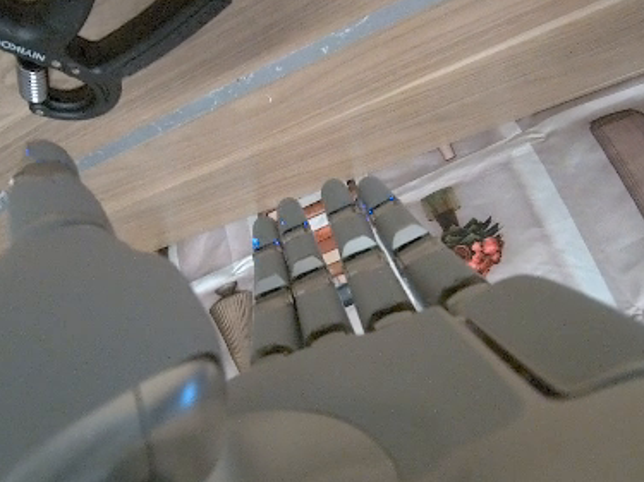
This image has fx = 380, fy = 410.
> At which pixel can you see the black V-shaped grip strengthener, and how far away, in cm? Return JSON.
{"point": [81, 18], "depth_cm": 18.3}
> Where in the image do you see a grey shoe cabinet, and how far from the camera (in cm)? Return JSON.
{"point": null, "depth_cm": null}
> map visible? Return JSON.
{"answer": false}
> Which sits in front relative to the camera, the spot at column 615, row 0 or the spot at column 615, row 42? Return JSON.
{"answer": "spot at column 615, row 0"}
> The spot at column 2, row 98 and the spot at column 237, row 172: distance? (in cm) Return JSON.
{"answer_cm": 23.0}
